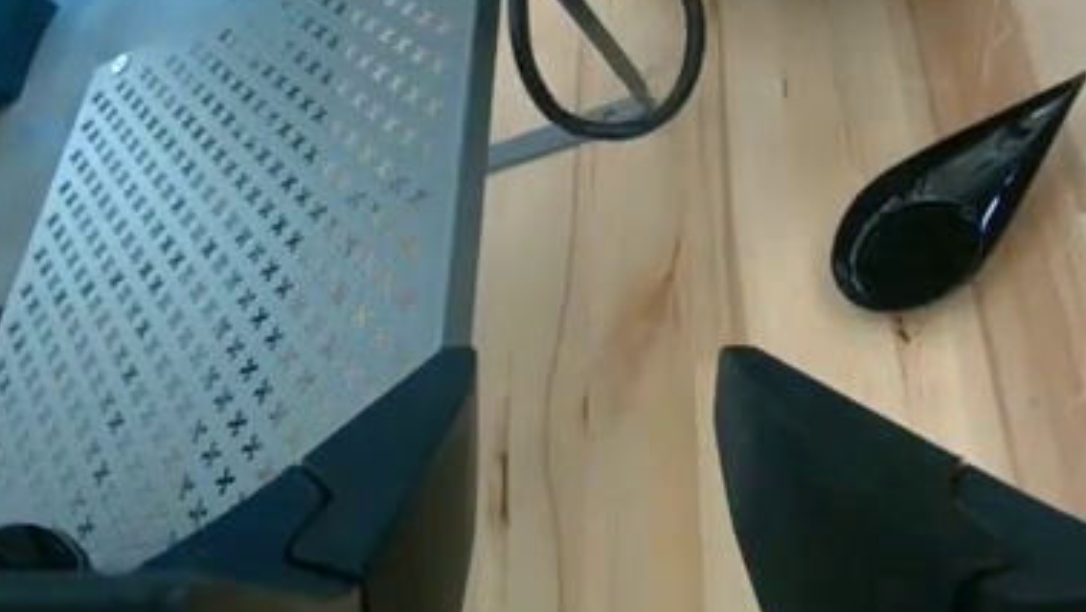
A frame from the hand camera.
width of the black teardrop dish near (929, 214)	36 mm.
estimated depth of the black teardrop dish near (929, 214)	303 mm.
